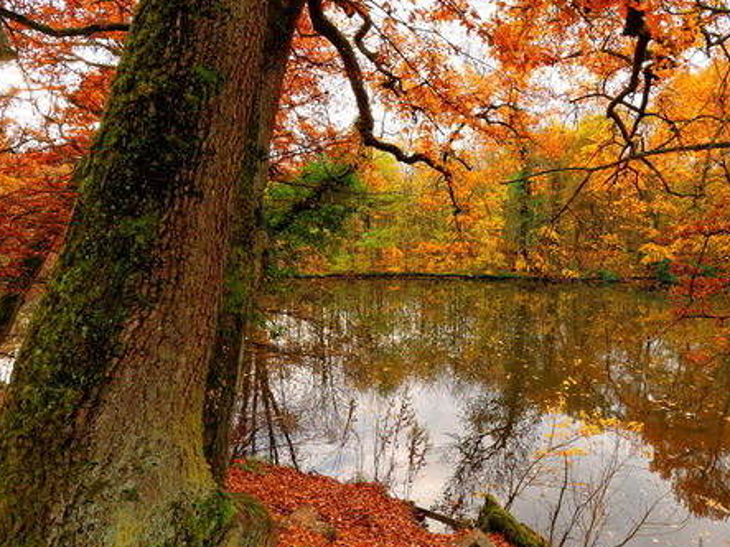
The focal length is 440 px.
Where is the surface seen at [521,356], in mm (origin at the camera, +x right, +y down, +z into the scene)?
(4830, 2560, 12813)

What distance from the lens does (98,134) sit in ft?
6.20

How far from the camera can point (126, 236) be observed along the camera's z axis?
1.75 metres

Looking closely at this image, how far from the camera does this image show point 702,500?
5.98 m

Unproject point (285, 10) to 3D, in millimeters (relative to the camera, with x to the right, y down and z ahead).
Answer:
(-458, -1613, 2871)

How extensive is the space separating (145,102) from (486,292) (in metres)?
25.2

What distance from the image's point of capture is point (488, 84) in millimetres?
5275

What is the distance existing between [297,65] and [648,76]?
5.66 m

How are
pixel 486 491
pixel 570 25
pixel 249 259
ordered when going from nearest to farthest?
pixel 249 259 → pixel 570 25 → pixel 486 491

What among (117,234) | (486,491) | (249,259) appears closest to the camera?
(117,234)

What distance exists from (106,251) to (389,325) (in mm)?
15797

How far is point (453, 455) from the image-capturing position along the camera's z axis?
7.93 m

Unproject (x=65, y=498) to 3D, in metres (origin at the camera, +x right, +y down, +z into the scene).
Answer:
(-1.00, 0.77, 1.64)

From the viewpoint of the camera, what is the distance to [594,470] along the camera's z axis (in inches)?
271

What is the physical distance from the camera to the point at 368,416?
9.51 m

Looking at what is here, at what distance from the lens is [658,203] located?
3269 mm

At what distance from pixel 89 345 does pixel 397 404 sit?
884cm

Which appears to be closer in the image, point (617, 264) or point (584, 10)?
point (584, 10)

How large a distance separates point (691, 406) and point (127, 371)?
1132cm

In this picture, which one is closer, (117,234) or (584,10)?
(117,234)

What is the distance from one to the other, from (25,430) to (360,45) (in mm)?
3755

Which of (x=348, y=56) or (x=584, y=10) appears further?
(x=348, y=56)

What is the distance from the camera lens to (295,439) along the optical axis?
9122mm
